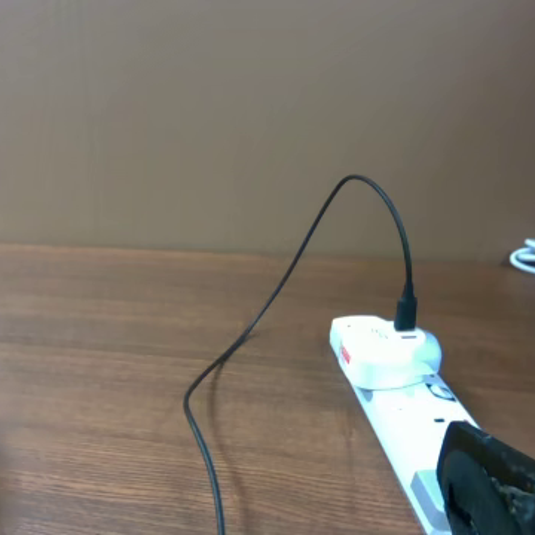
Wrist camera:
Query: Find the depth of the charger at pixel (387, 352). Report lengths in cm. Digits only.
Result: 34.5
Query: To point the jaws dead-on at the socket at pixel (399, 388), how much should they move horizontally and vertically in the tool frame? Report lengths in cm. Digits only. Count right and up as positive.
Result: (13.8, -15.5)
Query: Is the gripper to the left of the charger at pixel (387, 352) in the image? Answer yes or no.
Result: yes
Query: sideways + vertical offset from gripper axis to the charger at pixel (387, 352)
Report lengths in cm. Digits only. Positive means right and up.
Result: (12.7, -12.9)
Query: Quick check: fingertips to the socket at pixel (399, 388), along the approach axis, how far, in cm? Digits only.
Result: 21.0
